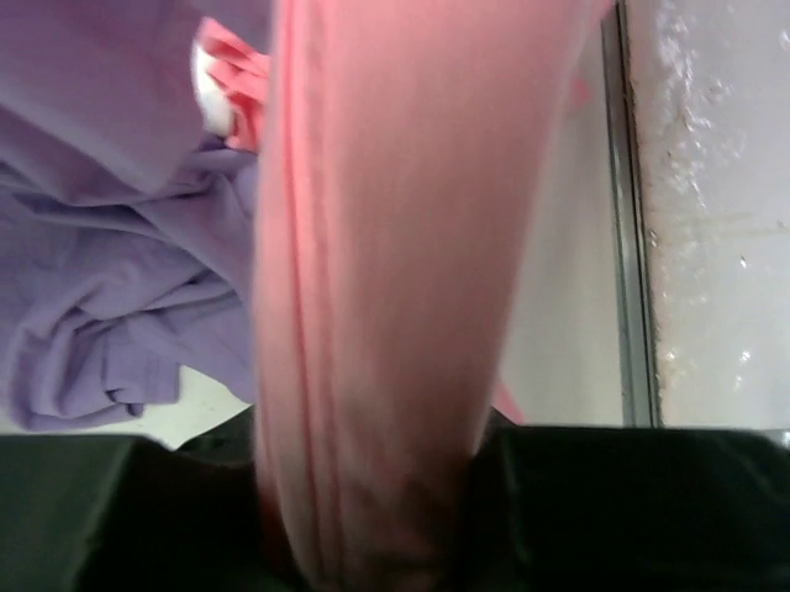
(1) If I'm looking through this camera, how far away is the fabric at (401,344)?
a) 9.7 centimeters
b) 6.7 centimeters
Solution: b
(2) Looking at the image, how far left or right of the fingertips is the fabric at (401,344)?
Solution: right 0.6 centimeters
